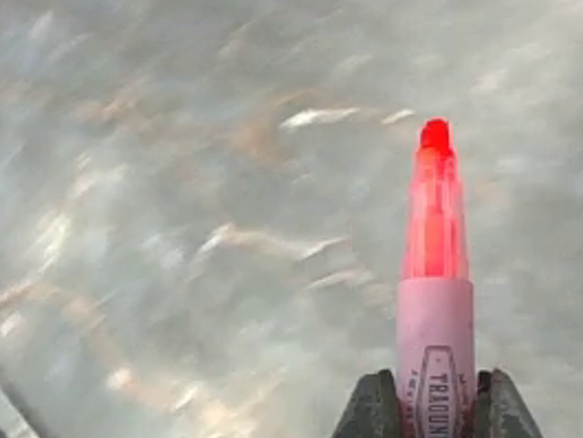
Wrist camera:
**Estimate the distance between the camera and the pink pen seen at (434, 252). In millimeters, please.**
134 millimeters

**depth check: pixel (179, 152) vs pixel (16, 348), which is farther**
Pixel (16, 348)

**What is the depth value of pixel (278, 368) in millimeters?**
260 millimeters

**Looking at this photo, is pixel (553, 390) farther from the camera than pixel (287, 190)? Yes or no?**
No

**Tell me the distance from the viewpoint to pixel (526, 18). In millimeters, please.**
201 millimeters

